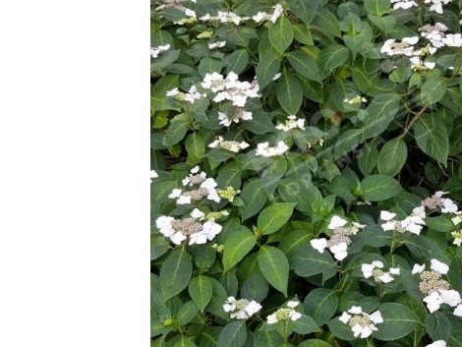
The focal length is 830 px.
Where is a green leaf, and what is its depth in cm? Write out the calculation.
Position in the image: (175, 272)
Opposite edges: (165, 300), (183, 247)
Apparent size = sqrt((183 - 165)^2 + (300 - 247)^2) = 56 px
True size ≈ 11.0 cm
Depth = focal length * true size / apparent size = 830 * 11.0 / 56 = 163.0 cm
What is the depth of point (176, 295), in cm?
167.2
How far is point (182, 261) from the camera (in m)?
1.658
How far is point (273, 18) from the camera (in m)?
1.973
